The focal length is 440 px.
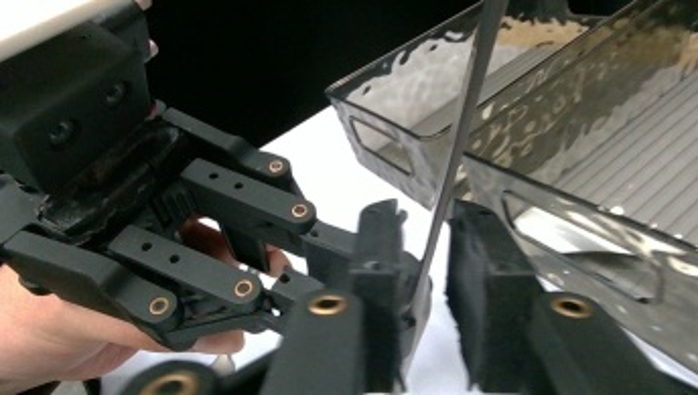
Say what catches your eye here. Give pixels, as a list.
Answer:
- clear bins [662, 163]

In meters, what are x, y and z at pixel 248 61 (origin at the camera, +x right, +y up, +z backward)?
(-0.143, 0.196, -0.648)

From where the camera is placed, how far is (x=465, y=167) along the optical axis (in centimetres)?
24.2

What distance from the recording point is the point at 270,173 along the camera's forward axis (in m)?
0.16

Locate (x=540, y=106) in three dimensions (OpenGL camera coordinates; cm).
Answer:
(12.4, 5.9, -27.7)

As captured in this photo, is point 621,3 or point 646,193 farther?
point 621,3

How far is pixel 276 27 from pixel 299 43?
0.132 ft

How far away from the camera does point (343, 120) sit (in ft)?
1.23

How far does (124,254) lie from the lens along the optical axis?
140 millimetres

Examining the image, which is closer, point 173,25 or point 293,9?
point 173,25

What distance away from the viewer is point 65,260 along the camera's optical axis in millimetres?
133

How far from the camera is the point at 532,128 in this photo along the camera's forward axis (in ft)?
0.92

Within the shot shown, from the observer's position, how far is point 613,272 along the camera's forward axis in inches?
7.59

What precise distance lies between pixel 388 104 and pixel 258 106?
313 mm

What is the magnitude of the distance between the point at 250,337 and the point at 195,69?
428mm

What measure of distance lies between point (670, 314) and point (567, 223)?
0.184 ft

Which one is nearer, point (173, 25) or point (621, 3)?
point (621, 3)

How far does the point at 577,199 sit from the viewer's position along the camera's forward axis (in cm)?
17.6
